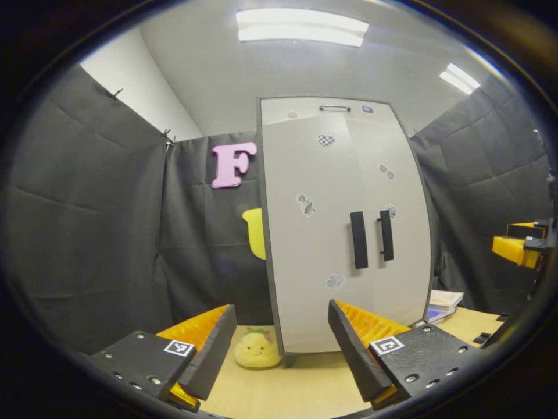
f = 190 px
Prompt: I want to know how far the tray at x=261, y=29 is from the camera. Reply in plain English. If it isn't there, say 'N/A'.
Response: N/A

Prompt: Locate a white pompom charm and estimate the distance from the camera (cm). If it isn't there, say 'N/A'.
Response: N/A

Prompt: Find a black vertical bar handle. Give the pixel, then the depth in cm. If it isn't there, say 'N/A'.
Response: x=358, y=240, 45.7 centimeters

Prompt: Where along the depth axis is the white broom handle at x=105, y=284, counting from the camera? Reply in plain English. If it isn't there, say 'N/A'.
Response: N/A

